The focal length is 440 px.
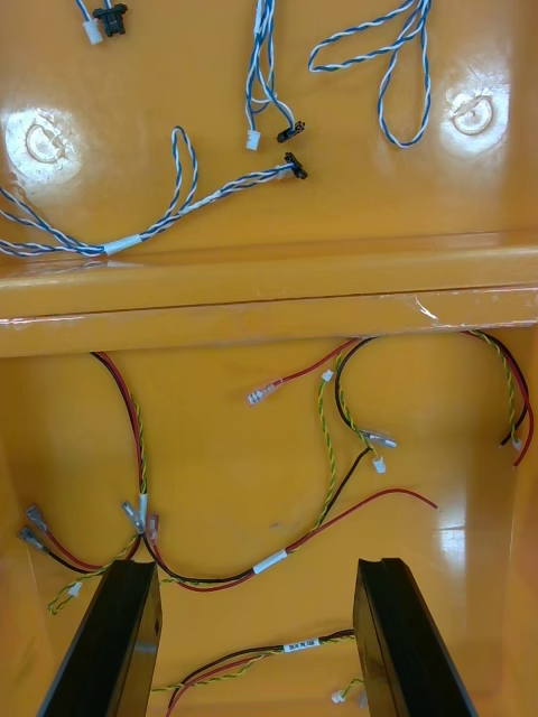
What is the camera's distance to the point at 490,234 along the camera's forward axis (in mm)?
218

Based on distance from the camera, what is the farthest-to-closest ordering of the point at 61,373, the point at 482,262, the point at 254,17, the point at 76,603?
the point at 76,603 > the point at 61,373 > the point at 254,17 > the point at 482,262

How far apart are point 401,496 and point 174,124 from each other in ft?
0.782

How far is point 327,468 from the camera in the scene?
10.18 inches

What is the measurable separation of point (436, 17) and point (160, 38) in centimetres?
12.6

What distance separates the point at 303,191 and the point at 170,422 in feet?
0.468

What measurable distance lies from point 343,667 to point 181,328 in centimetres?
26.7

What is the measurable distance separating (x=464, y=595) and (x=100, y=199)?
0.322 m

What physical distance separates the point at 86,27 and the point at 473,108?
18.3 centimetres

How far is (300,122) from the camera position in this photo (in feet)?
0.676

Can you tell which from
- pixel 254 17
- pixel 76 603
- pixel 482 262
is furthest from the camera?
pixel 76 603

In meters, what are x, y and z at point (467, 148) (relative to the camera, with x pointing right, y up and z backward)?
(0.102, 0.103, -0.215)

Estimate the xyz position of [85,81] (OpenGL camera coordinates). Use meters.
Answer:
(-0.081, 0.130, -0.205)

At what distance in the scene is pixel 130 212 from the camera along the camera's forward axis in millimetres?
221

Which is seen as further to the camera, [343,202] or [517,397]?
[517,397]

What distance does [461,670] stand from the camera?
29.9 centimetres

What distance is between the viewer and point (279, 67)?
0.670 ft

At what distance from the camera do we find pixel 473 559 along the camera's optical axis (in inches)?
10.91

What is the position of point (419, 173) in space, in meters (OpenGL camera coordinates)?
(0.079, 0.092, -0.218)

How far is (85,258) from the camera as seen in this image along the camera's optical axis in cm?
22.3

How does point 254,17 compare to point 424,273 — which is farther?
point 254,17

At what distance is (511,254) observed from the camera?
167mm

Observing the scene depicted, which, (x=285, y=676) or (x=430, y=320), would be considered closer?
(x=430, y=320)
